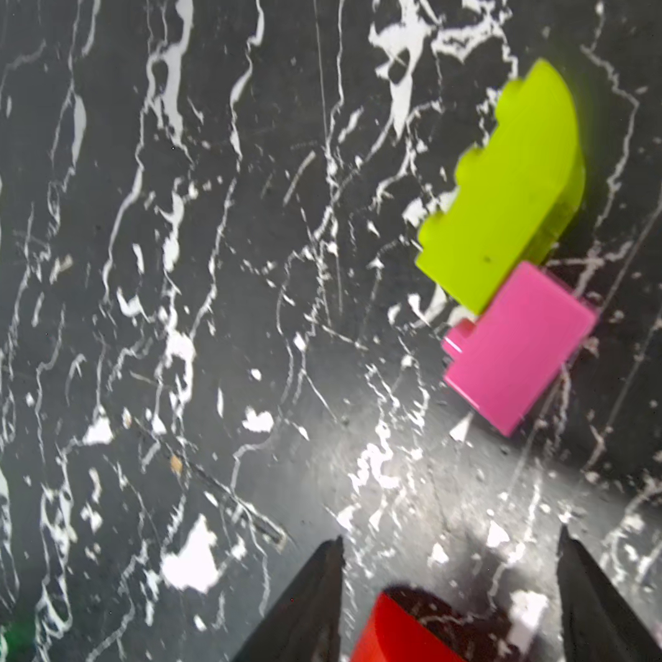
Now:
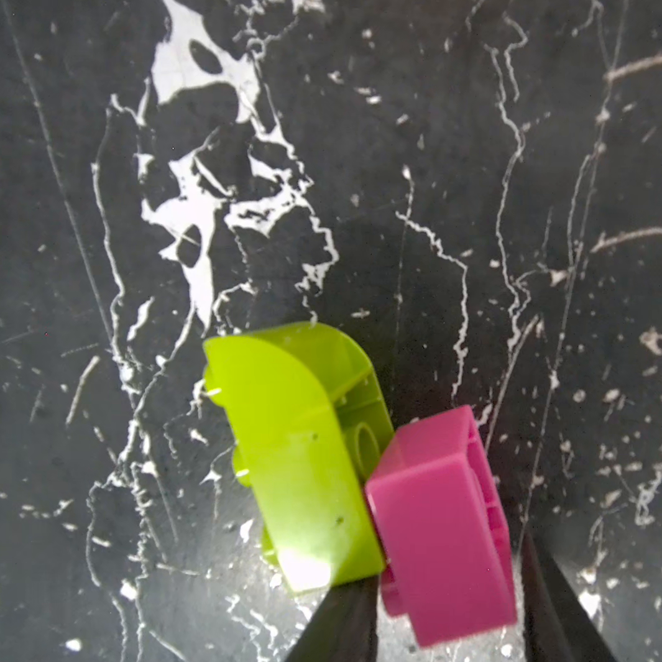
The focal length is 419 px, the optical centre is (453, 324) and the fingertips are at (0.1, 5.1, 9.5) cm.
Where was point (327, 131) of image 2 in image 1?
out of view
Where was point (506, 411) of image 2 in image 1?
[645, 250]
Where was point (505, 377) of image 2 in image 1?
[651, 216]
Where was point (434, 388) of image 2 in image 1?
[580, 217]
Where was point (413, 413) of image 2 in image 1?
[555, 237]
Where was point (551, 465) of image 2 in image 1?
out of view
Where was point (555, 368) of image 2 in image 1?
out of view
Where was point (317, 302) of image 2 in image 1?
[491, 124]
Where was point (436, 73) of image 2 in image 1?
out of view
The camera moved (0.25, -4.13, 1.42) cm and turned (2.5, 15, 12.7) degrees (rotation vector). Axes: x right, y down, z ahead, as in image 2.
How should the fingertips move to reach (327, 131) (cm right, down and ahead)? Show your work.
In image 1: out of view, so can't triangulate
Estimated depth ≈ 10.4 cm
Right of the camera ≈ -3.1 cm
Down from the camera ≈ -4.5 cm
Offset = (right, down, depth) − fingertips = (-3.1, -4.5, 10.4) − (0.1, 5.1, 9.5) = (-3.2, -9.6, 0.9) cm
Between the fingers? no
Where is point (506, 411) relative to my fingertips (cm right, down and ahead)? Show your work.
In image 1: (645, 250)
Lens distortion: small
Without the rotation = (645, 250) rotated by (-2.5, -15, -12.7) degrees = (507, 248)
Parallax in y = 248 − 411 = -163 px
Pixels from centre = 248 − 324 = -76 px
Depth = (focal length × move down − pixels from centre × move ahead) ÷ parallax = (419 × (-4.13) − (-76) × 1.42) ÷ (-163) = (-1730.47 − (-107.92)) ÷ (-163) = -1622.55 ÷ (-163) = 10.0 cm
Right of the camera ≈ 1.2 cm
Down from the camera ≈ 1.9 cm
Offset = (right, down, depth) − fingertips = (1.2, 1.9, 10.0) − (0.1, 5.1, 9.5) = (1.1, -3.2, 0.5) cm
Between the fingers? no
